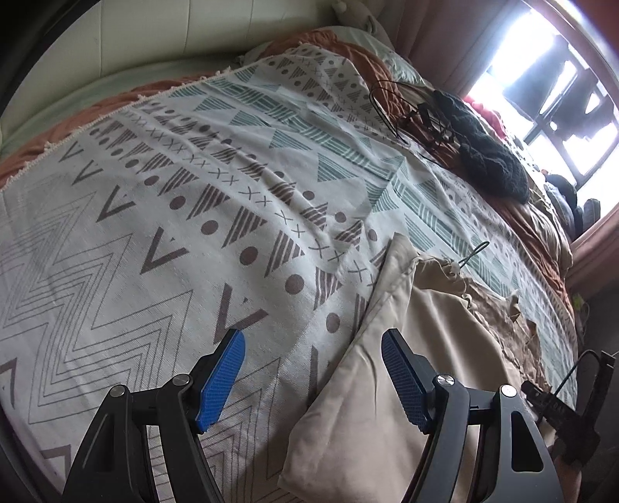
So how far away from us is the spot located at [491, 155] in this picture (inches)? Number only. 22.8
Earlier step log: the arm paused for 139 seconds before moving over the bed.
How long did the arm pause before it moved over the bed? It paused for 139 seconds.
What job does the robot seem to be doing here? It seems to be handling or tidying a piece of clothing on a bed.
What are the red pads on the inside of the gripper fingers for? The pads are blue, not red.
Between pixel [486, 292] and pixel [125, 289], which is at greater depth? pixel [486, 292]
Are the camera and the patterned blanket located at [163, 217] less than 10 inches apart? yes
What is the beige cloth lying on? The patterned bed cover
